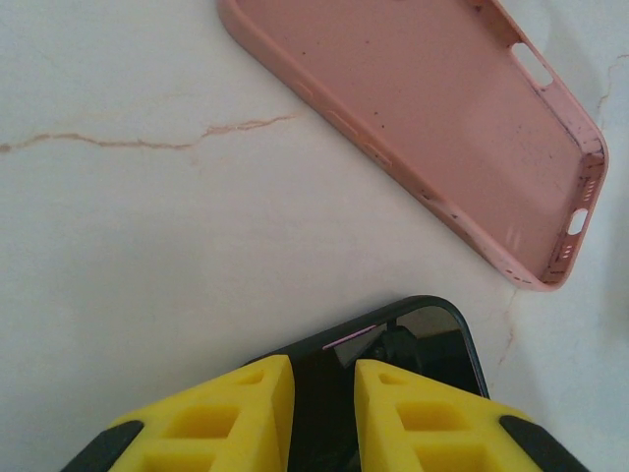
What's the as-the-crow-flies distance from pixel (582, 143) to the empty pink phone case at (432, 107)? ~7.9 centimeters
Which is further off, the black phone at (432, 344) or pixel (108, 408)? the black phone at (432, 344)
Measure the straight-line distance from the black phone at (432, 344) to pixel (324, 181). ~5.7 centimeters
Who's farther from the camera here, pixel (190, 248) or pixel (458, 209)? pixel (458, 209)
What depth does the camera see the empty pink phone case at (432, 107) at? ~12.9 centimeters
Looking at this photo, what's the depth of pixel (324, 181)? ~11.3 centimeters
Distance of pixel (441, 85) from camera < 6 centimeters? nope
